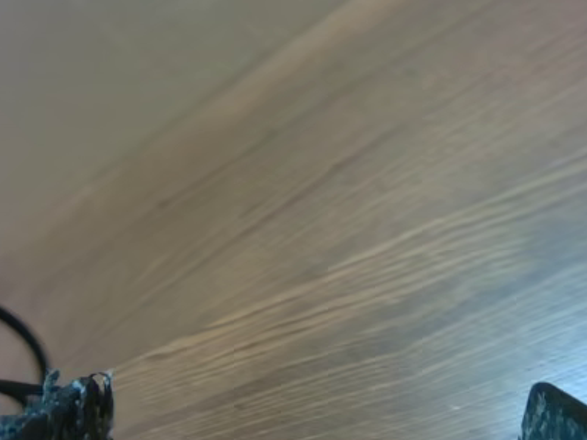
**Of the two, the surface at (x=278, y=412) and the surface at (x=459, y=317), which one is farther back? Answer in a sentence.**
Ranking the surface at (x=278, y=412) and the surface at (x=459, y=317) by depth, the farther comes out as the surface at (x=278, y=412).

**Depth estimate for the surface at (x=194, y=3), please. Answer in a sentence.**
The surface at (x=194, y=3) has a depth from the camera of 61.5 cm.

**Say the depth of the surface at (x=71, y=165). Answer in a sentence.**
The distance between the camera and the surface at (x=71, y=165) comes out to 79.7 cm.

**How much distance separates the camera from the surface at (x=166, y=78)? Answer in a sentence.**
The surface at (x=166, y=78) has a depth from the camera of 69.3 cm.

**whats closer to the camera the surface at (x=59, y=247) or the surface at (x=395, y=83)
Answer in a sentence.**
Of the surface at (x=395, y=83) and the surface at (x=59, y=247), the one nearer the lens is the surface at (x=395, y=83).

